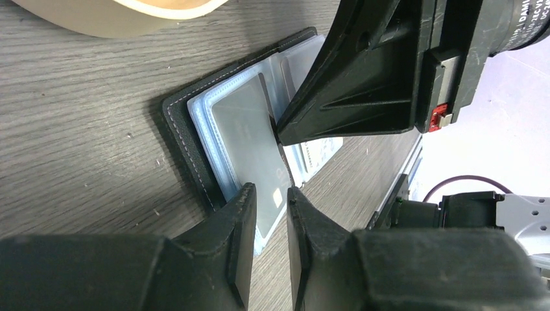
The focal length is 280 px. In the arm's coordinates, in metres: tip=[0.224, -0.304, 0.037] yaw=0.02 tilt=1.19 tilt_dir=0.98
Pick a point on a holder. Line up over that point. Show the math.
Holder: at (181, 122)
Where the gripper would land: (237, 187)
Gap right in the image: about -0.045 m
Gap up in the image: about 0.034 m
Image right, in the arm's axes = (cos(yaw), sin(yaw)) = (cos(0.02), sin(0.02)) = (1.000, 0.020)
Image up, in the arm's axes = (-sin(yaw), cos(yaw)) = (-0.020, 1.000)
Move = gap right * image right + gap up * image up = -0.045 * (1.000, 0.020) + 0.034 * (-0.020, 1.000) = (-0.046, 0.033) m
Goal = tip + move = (0.224, -0.304) + (-0.046, 0.033) = (0.178, -0.271) m
Length of the move = sqrt((-0.046)^2 + 0.033^2) = 0.057 m
Lined up before moving (within 0.02 m)? 0.057 >= 0.02, so no
